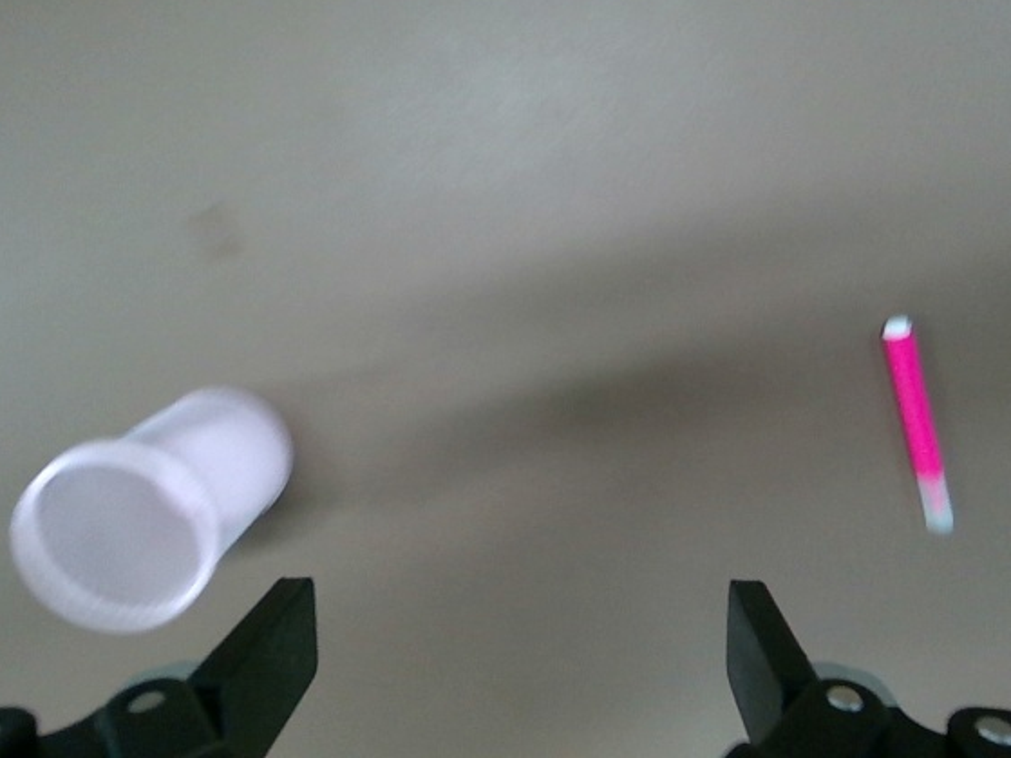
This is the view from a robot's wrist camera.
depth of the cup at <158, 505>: 34.3cm.
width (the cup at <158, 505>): 8.3cm.
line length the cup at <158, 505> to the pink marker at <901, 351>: 40.1cm.
